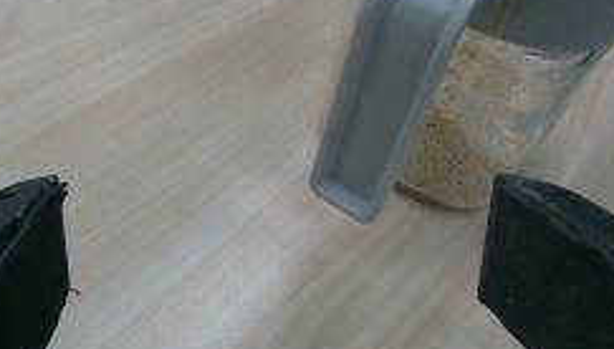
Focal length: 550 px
> Say the depth of pixel 352,211. Use cm. Return JSON.
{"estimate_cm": 15.7}
> Where in the image do you see a jar, and how far from the camera (in cm)? Return JSON.
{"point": [486, 110], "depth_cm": 16.6}
> At what distance from the camera does pixel 501,153 appear? Use cm. Return JSON.
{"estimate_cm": 17.7}
